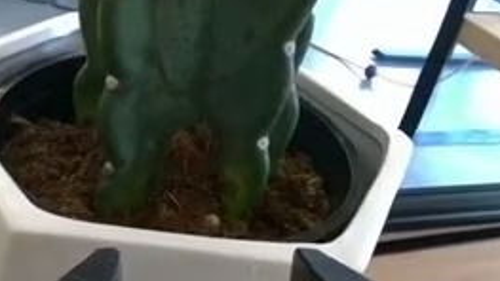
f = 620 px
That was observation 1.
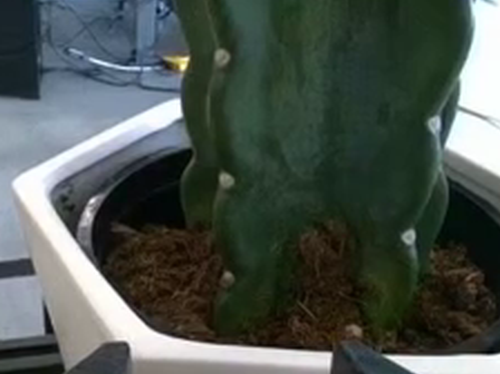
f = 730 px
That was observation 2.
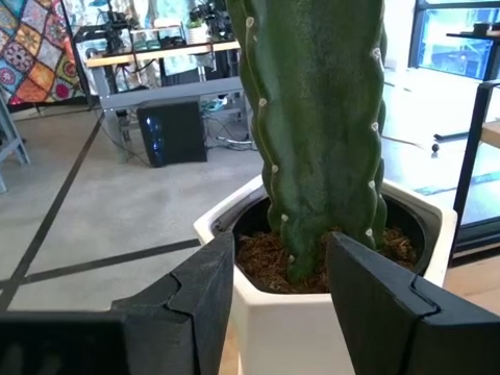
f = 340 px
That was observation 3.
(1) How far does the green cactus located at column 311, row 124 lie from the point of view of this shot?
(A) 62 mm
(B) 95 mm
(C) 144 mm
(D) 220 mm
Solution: C
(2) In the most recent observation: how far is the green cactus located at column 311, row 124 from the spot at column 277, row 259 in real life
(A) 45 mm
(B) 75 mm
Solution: B
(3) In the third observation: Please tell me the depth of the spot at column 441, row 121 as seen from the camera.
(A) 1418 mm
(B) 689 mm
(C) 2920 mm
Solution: C
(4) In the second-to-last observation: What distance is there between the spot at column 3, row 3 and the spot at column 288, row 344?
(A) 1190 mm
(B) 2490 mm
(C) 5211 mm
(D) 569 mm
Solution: B
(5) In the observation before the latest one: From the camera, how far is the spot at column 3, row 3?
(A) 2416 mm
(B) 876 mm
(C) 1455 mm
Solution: A
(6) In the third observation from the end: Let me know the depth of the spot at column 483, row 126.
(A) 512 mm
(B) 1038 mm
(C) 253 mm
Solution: A
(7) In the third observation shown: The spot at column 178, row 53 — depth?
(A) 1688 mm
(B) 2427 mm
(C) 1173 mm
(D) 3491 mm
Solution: B
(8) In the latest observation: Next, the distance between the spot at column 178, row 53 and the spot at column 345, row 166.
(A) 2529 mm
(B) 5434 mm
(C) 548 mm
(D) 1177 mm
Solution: A
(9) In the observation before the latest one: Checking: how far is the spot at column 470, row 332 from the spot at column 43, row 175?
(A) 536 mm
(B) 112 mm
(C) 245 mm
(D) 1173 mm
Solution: B
